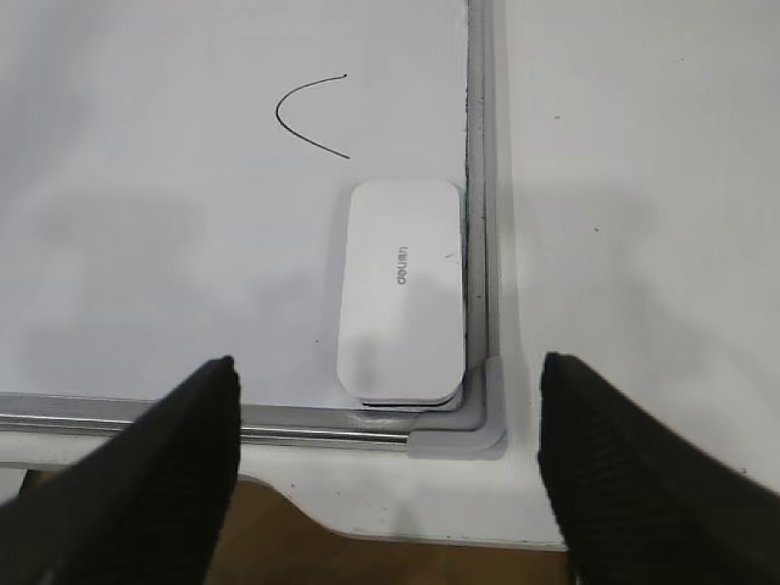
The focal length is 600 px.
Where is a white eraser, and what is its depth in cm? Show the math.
Pixel: (402, 290)
Opposite edges: (341, 293), (462, 293)
Size in the image = 462 - 341 = 121 px
True size ~ 5.8 cm
Depth = focal length * true size / size in the image = 600 * 5.8 / 121 = 28.8 cm
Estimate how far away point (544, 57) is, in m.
0.42
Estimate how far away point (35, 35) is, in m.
0.46
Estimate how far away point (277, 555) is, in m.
0.27
